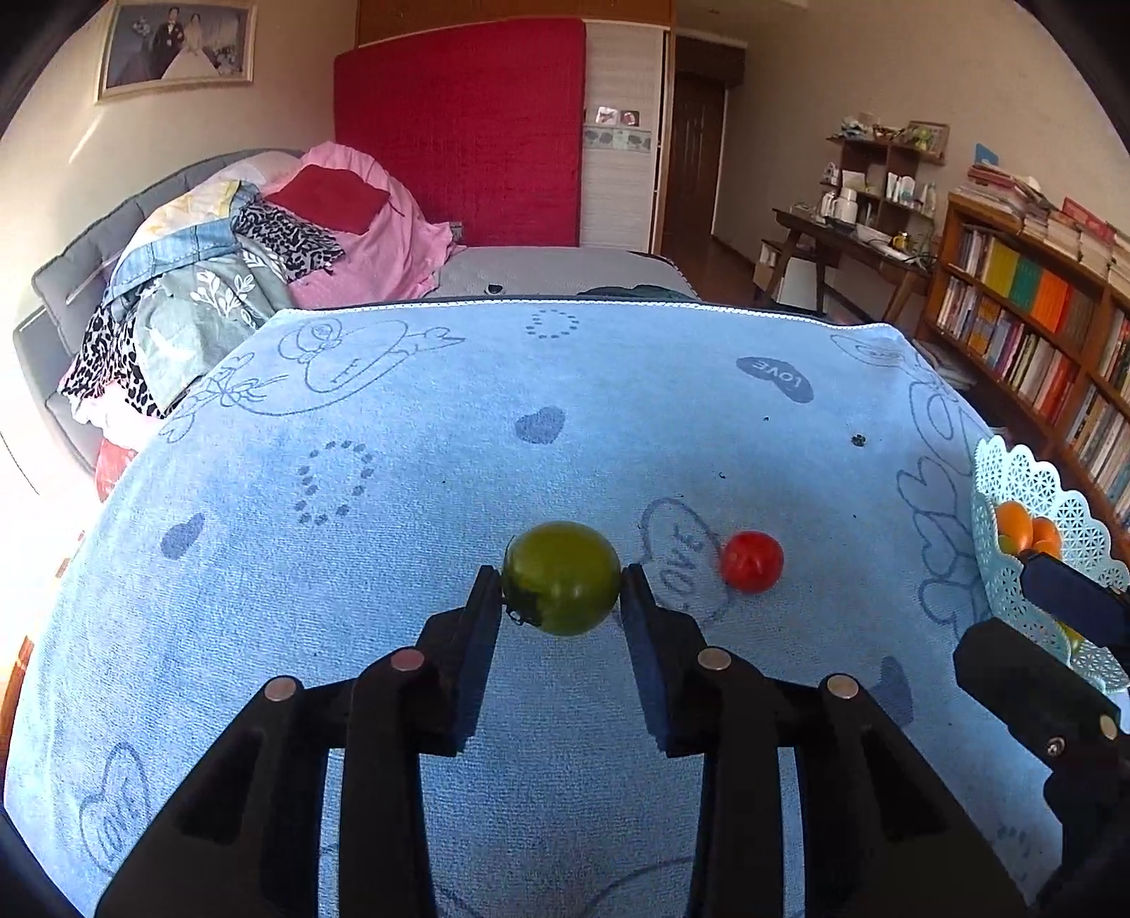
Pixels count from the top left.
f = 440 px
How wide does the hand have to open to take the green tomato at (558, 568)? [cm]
3.3 centimeters.
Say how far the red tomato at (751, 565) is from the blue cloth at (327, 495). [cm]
21.7 centimeters.
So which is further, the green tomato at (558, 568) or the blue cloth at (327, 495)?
The blue cloth.
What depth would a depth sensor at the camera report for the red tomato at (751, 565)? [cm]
17.4 centimeters.
